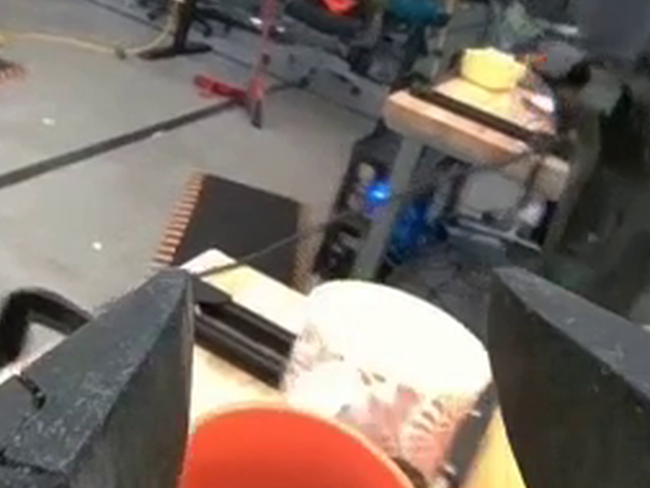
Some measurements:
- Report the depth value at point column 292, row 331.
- 920 millimetres.
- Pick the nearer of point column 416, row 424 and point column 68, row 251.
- Point column 416, row 424.
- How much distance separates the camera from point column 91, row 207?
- 3283 millimetres.
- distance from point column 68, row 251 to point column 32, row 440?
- 2982 millimetres.
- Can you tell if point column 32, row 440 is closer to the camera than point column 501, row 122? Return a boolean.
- True
